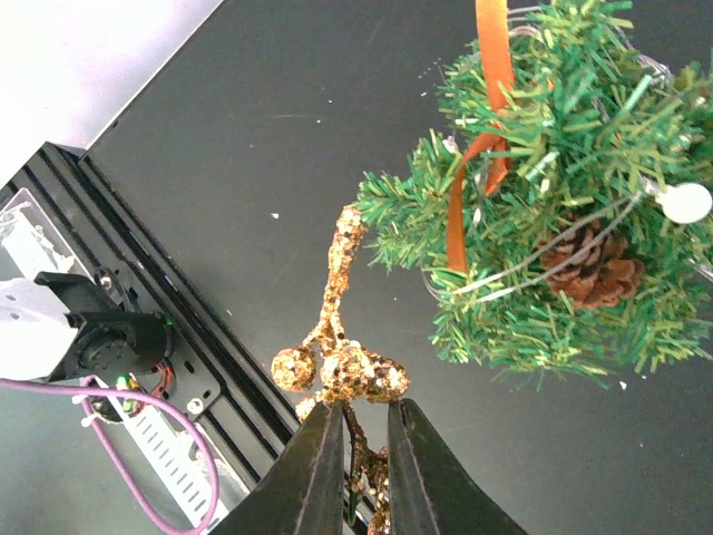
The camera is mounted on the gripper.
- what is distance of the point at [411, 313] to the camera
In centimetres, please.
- 42.3 centimetres
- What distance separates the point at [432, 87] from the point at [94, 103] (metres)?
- 0.448 metres
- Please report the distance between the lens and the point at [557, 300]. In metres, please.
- 0.196 metres
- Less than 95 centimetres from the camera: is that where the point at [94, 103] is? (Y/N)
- Y
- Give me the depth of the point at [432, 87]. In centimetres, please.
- 45.1 centimetres
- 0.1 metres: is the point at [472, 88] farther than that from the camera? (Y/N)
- Y
